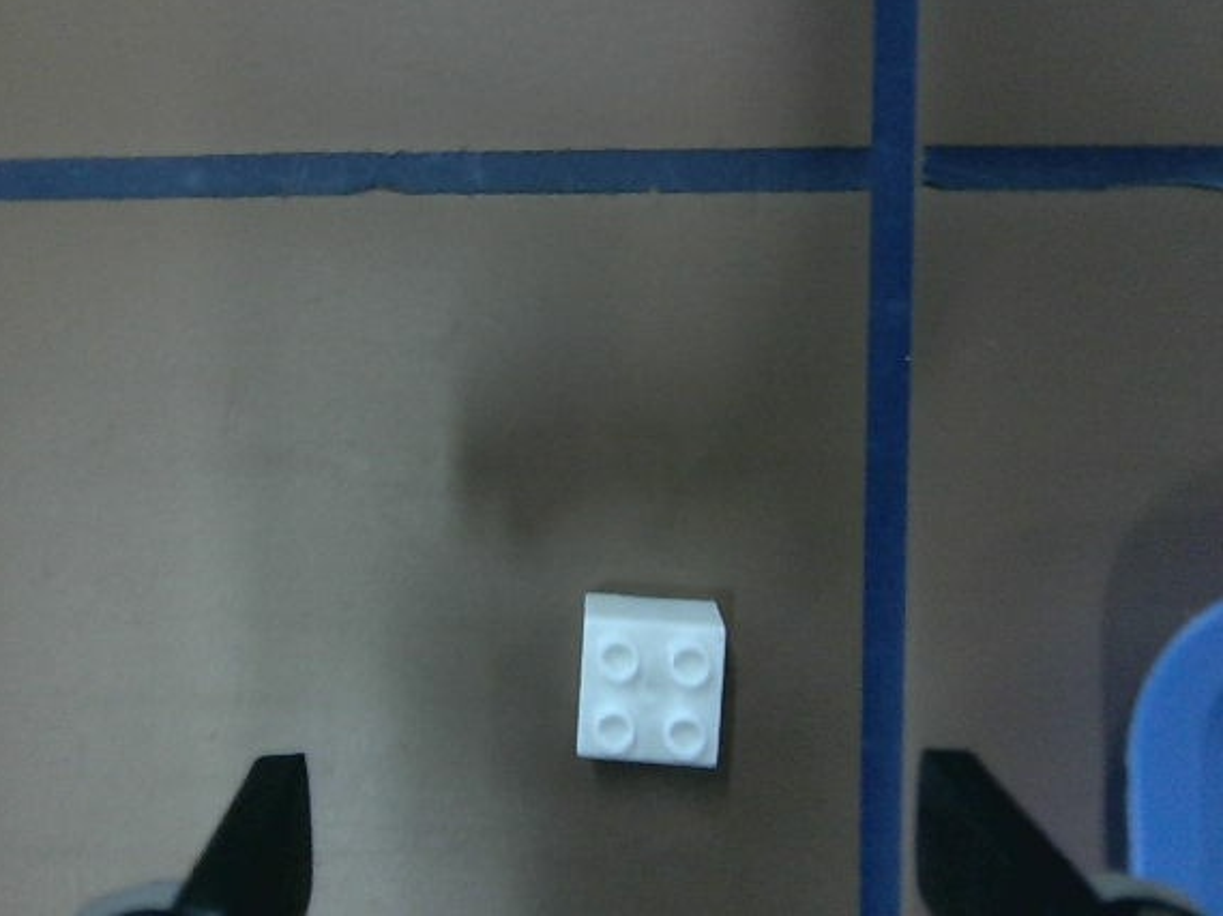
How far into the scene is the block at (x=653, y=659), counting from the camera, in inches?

8.8

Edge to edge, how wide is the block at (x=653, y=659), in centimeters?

3.1

